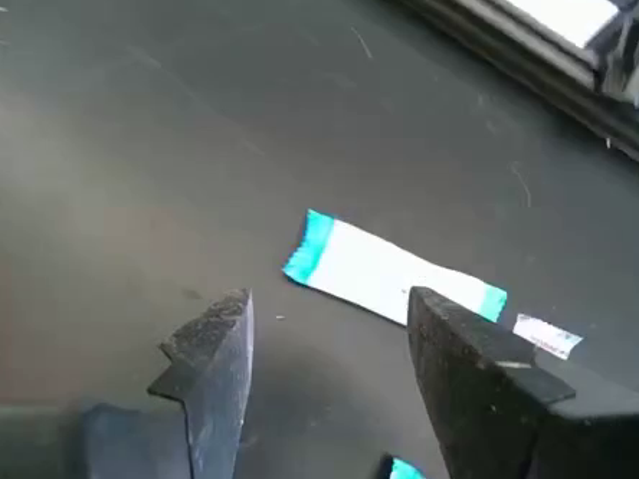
Judging by eye, the blue-and-white bar @ (392, 285) is 0.21 m from the camera.
From the viewpoint of this photo, the spot at pixel (577, 222) is 0.24 m away.
The spot at pixel (30, 380) sits 0.18 m from the camera.
